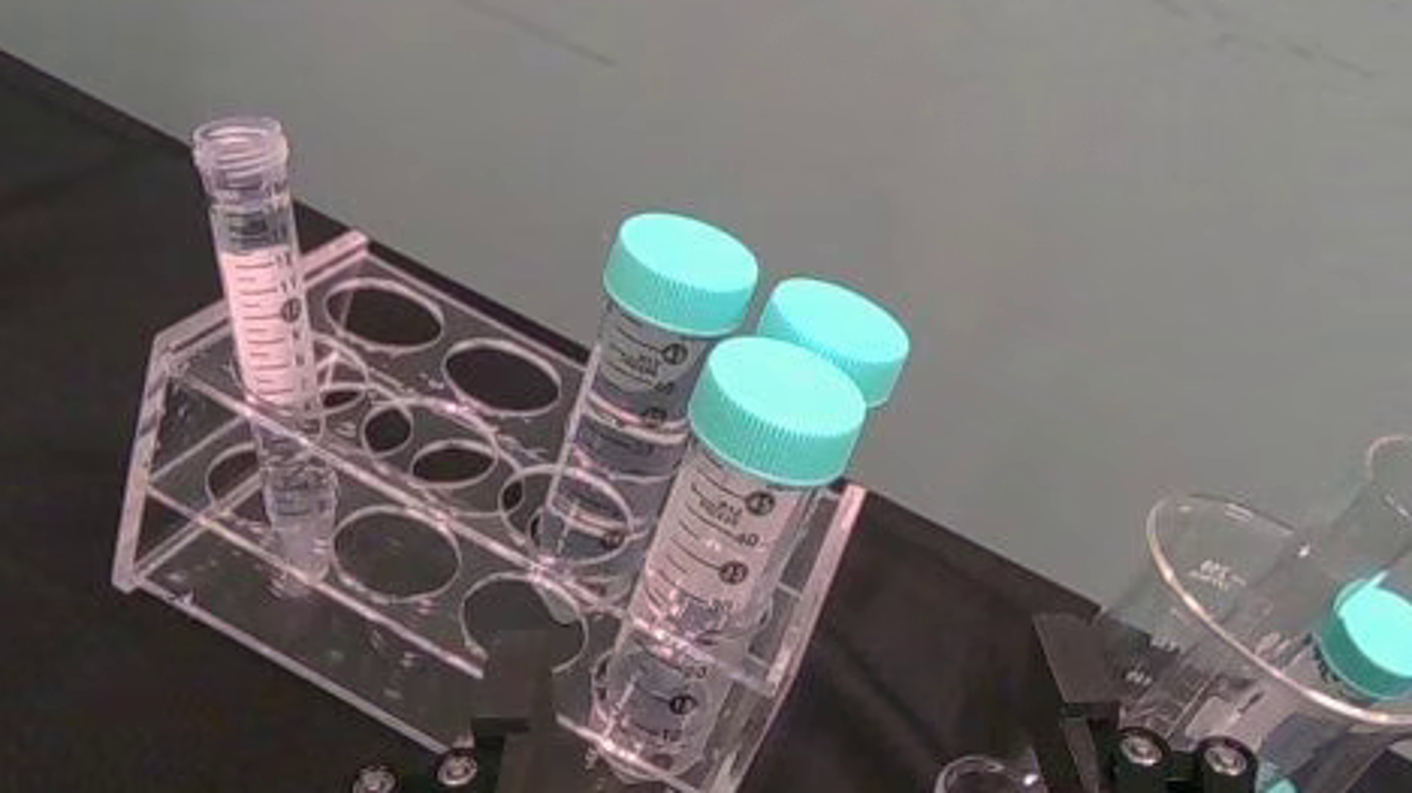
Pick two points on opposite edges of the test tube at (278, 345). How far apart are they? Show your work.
True span ≈ 1.5 cm
Endpoints: (237, 354), (311, 339)
Span in pixels = √((311 − 237)² + (354 − 339)²) = 76 px
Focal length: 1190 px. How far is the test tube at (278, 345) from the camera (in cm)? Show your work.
Depth = focal length × true span / span in pixels = 1190 × 1.5 / 76 = 23.5 cm
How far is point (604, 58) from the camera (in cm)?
78.3
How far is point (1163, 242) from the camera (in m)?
0.718
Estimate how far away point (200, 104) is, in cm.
88.6
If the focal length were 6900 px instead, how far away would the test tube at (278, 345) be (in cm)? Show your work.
Depth = focal length × true span / span in pixels = 6900 × 1.5 / 76 = 136.2 cm
